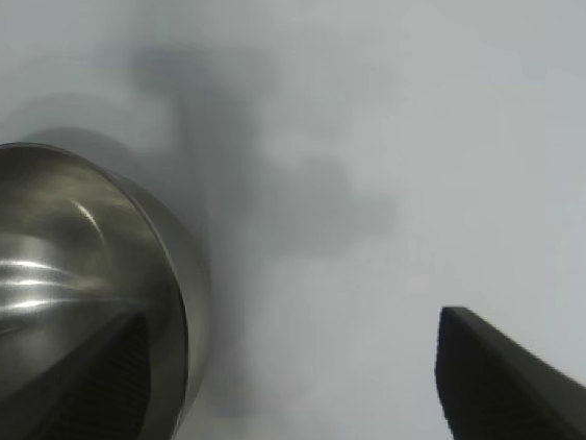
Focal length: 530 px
Depth comparison between the spot at pixel (x=3, y=111) and the spot at pixel (x=313, y=322): which is farther? the spot at pixel (x=3, y=111)
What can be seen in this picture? A shiny metal bowl, a pale surface with soft shadows on it, and two dark gripper fingers at the bottom edge.
is the camera less than 70 centimeters away from the spot at pixel (x=389, y=245) yes
From this vantage point, how far off is the spot at pixel (x=210, y=117) in cm? around 33.4 centimeters
Tell me if the bowl at (x=51, y=236) is nearer to the camera than 40 centimeters. yes
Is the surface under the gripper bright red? No, it is pale grey or white.
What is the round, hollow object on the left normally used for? It looks like a metal bowl, which is normally used for holding or mixing food.
